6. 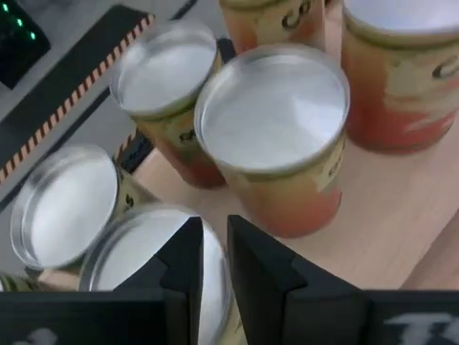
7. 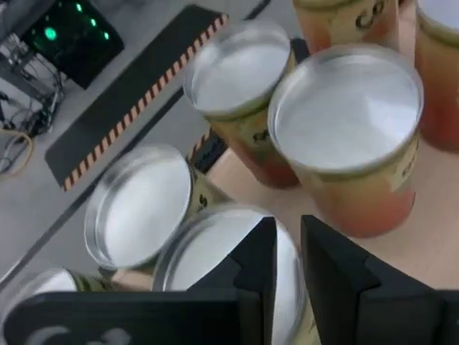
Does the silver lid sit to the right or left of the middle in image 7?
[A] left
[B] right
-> A
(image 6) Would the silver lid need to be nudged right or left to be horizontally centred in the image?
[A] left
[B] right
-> B
